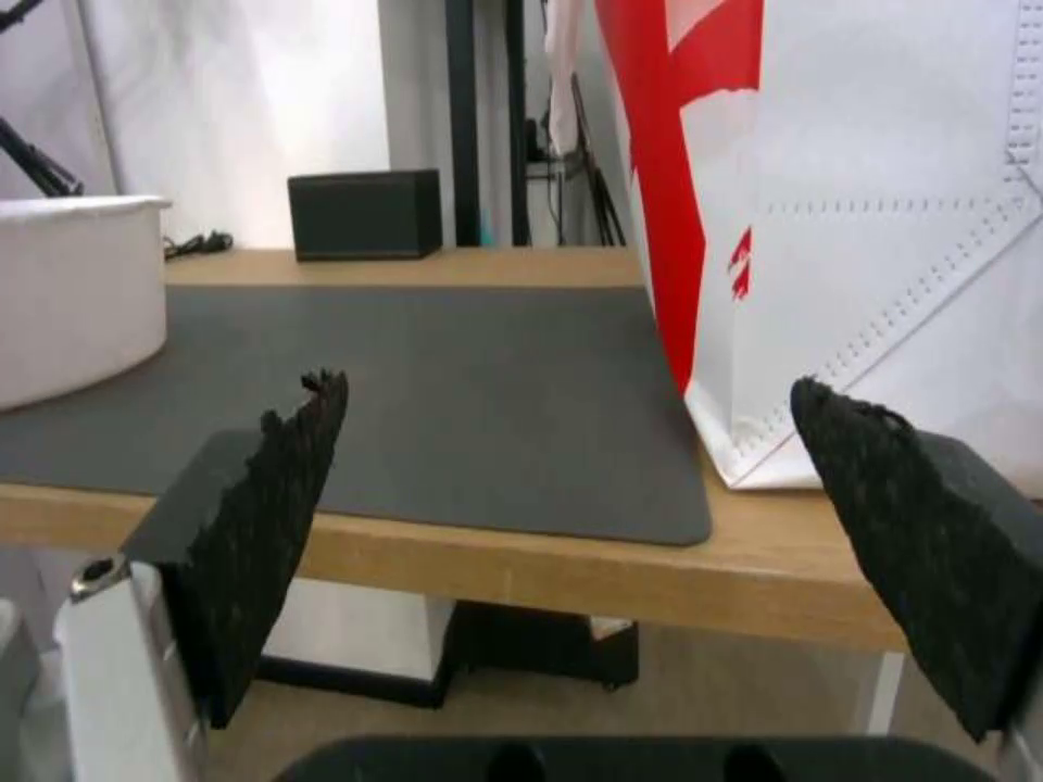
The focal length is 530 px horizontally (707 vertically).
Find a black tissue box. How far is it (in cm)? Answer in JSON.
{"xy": [381, 213], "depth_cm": 77.3}
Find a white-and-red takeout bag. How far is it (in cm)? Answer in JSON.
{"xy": [831, 155], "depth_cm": 20.3}
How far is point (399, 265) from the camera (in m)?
0.75
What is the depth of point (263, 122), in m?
0.91
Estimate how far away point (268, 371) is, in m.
0.41
